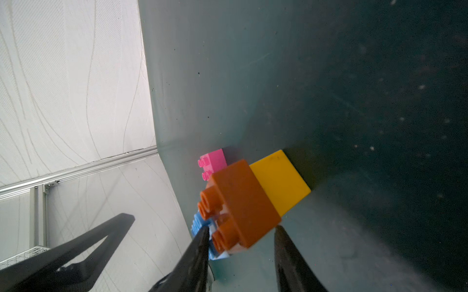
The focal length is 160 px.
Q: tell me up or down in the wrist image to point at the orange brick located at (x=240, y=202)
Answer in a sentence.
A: Nudge it up.
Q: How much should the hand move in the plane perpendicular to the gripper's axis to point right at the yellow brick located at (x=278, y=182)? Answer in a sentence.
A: Slide 0.024m to the right and 0.023m up.
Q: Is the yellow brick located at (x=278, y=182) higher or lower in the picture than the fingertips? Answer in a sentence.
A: In the picture, the yellow brick located at (x=278, y=182) appears higher than the fingertips.
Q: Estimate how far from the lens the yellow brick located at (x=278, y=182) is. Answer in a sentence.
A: It's about 0.100m away.
